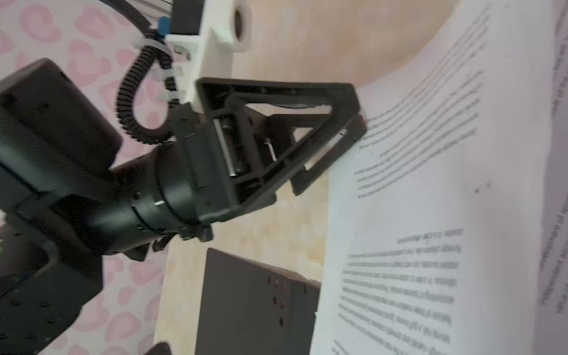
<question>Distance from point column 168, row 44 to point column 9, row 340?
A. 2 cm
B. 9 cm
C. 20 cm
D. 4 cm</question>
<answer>C</answer>
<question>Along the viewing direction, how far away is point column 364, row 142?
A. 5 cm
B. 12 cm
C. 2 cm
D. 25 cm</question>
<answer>D</answer>
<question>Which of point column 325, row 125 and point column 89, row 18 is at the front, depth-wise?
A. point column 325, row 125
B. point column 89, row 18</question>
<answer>A</answer>
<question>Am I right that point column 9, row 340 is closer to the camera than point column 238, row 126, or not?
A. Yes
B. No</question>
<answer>B</answer>
